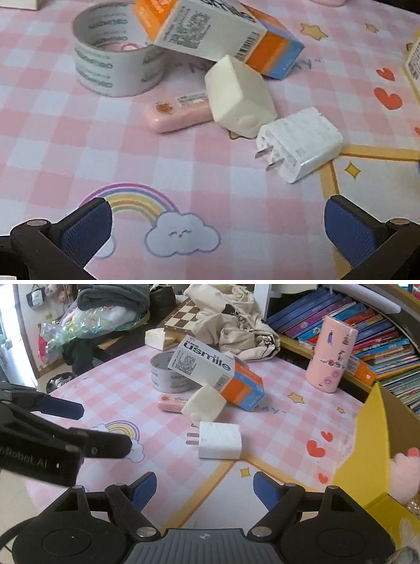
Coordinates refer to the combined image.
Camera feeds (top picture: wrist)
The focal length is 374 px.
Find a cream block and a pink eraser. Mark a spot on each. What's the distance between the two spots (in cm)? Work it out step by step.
Cream block: pixel (241, 98), depth: about 25.5 cm
Pink eraser: pixel (177, 111), depth: about 26.3 cm
Offset across the image: about 4.6 cm
Depth offset = 26.3 - 25.5 = 0.8 cm
Straight-line distance = sqrt(offset across the image^2 + depth offset^2) = sqrt(4.6^2 + 0.8^2) = 4.7 cm
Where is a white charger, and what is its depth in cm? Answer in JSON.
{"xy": [299, 144], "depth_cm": 25.2}
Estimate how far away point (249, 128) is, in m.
0.27
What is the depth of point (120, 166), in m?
0.24
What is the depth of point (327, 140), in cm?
26.0
